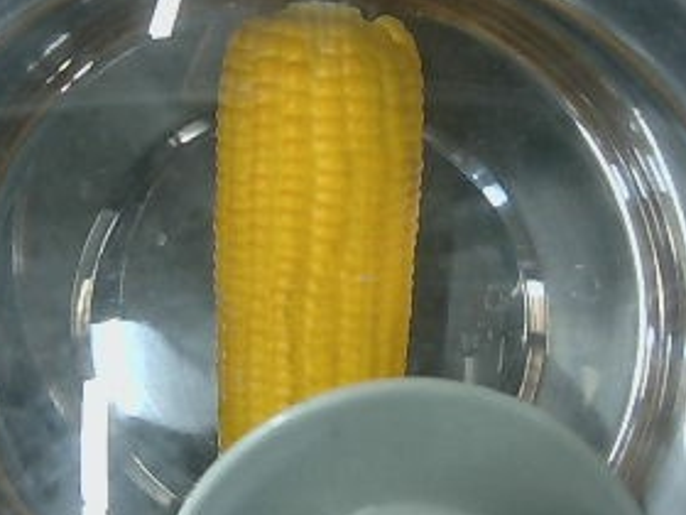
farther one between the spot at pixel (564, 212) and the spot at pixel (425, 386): The spot at pixel (564, 212)
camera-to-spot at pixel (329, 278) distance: 26.2 cm
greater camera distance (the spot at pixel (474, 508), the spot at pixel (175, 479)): The spot at pixel (175, 479)
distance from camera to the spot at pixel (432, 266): 32.4 cm
